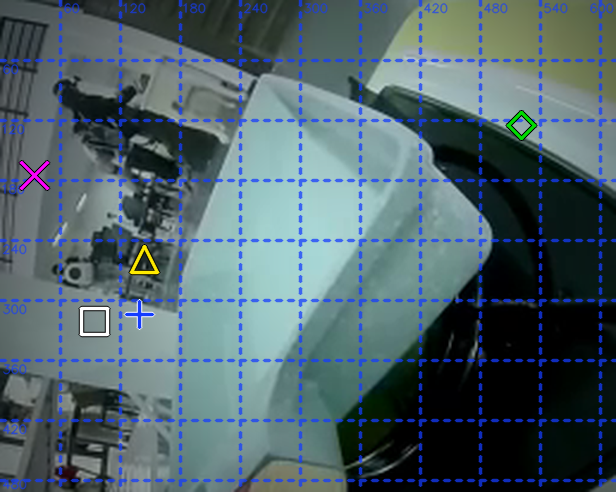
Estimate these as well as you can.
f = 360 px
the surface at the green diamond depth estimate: 142 mm
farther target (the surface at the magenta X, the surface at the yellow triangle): The surface at the magenta X
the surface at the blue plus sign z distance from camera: 1180 mm
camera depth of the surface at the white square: 1049 mm
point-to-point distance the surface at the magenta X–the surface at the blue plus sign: 6457 mm
